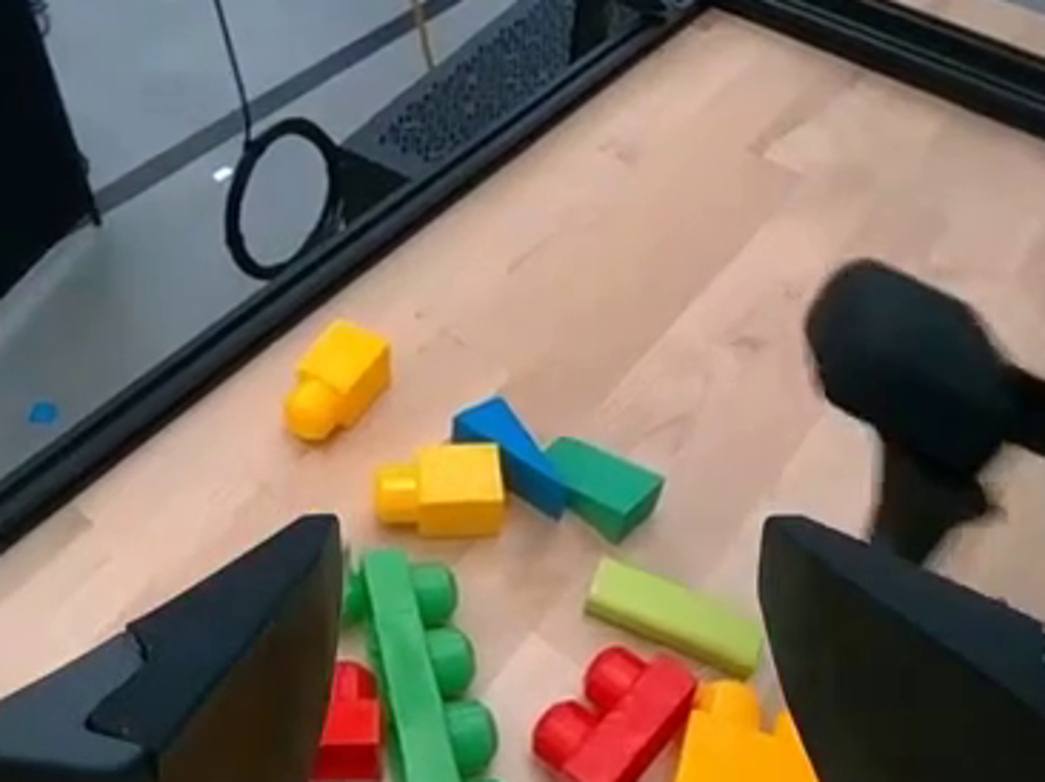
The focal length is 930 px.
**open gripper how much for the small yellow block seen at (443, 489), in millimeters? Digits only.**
40

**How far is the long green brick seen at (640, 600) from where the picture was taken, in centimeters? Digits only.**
39.9

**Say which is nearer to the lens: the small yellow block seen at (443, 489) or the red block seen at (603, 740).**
red block

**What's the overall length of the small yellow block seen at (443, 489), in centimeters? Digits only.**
5.8

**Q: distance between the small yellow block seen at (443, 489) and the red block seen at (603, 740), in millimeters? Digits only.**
126

